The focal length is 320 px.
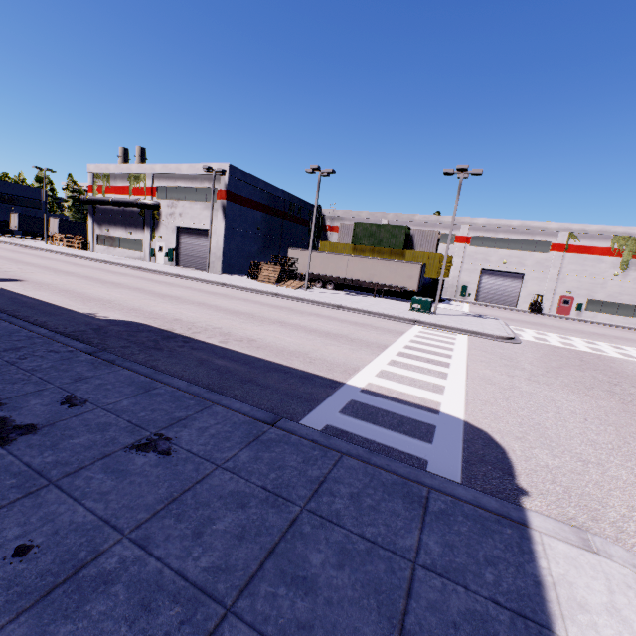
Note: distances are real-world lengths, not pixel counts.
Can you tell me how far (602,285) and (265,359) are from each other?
148 feet

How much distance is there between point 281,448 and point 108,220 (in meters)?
46.5

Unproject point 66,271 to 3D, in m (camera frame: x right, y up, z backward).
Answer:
(-17.42, 3.19, -21.98)

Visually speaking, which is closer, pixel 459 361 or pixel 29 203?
pixel 459 361

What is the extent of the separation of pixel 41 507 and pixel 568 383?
13.9 meters

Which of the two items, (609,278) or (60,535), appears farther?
(609,278)

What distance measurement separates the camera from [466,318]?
23250mm

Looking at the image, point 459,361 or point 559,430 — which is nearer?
point 559,430

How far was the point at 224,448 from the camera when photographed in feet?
14.8

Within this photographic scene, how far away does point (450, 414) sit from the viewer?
723cm

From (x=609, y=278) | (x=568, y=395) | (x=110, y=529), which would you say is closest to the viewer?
(x=110, y=529)

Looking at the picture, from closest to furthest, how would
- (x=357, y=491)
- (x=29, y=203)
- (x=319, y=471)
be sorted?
(x=357, y=491) → (x=319, y=471) → (x=29, y=203)

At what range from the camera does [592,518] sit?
4.48 m

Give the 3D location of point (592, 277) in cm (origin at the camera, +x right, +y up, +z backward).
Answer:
(3256, 477, -3769)

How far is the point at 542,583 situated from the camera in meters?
3.08

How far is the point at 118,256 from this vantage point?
40.1m

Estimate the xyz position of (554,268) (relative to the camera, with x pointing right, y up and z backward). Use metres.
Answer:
(28.97, 6.04, -39.03)

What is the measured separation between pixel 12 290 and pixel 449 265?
3480 cm

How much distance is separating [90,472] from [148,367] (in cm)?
403

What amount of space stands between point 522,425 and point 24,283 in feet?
70.7

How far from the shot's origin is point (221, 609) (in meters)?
2.50

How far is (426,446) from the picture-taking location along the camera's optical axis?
5.77m

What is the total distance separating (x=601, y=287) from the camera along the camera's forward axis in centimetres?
3744
